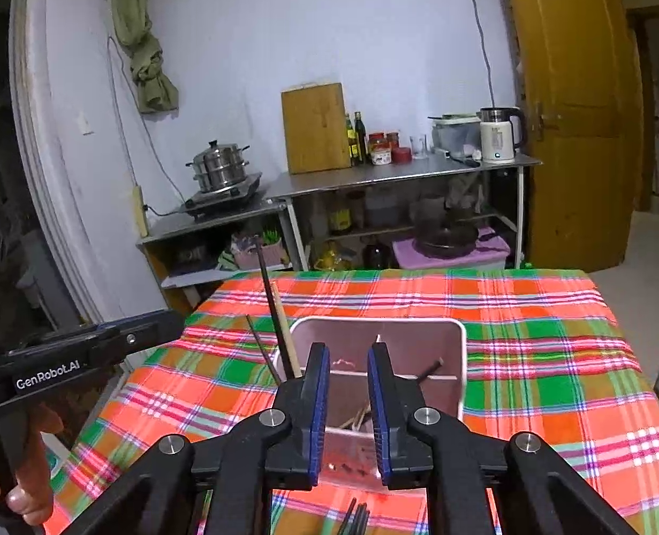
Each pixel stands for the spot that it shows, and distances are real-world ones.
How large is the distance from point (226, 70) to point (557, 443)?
74.46 inches

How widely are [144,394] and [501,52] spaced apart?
6.675 ft

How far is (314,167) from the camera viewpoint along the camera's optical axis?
5.337 ft

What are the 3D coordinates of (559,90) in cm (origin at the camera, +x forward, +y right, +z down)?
(109.7, 106.4, -83.8)

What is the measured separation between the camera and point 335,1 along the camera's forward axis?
4.193ft

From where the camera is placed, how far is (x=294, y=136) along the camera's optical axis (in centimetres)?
159.2

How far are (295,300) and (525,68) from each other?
1.435 meters

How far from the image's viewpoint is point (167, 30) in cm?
131.2

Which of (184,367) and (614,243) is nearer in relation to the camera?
(184,367)

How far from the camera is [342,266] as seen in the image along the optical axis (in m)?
1.751

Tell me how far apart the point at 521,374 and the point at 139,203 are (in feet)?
5.084

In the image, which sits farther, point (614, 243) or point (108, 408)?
point (614, 243)

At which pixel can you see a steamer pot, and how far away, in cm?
[220, 169], 138.2 cm

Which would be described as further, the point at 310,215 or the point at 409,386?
the point at 310,215

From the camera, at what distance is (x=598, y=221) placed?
138.1cm

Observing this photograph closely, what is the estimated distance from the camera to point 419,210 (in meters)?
1.611

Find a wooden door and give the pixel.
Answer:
[562, 99]

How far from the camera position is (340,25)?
1343 millimetres

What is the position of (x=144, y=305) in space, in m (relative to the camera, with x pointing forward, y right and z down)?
(1.390, -0.885, 0.177)
